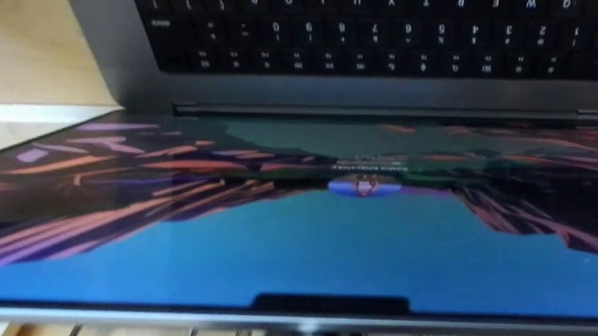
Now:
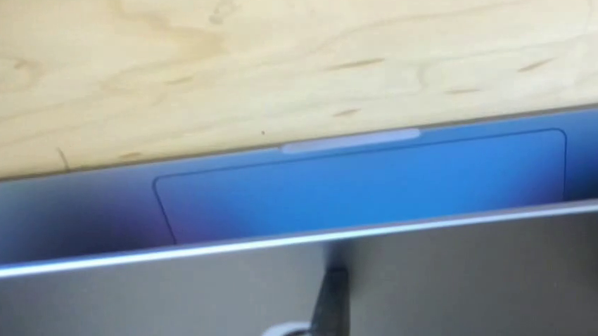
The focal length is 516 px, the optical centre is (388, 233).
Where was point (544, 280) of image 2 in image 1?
out of view
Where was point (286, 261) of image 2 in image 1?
out of view
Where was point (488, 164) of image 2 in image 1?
out of view
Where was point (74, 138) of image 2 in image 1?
out of view
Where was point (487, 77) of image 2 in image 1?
out of view
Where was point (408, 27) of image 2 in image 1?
out of view
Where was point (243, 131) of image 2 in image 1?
out of view
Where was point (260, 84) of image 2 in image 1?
out of view
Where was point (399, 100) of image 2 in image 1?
out of view
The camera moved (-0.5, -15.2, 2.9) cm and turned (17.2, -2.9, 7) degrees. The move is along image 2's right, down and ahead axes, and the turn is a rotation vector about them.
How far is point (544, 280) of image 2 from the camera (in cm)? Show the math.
In image 1: out of view, so can't triangulate
Estimated depth ≈ 15.8 cm
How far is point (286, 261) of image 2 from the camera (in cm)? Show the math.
In image 1: out of view, so can't triangulate
Estimated depth ≈ 15.3 cm
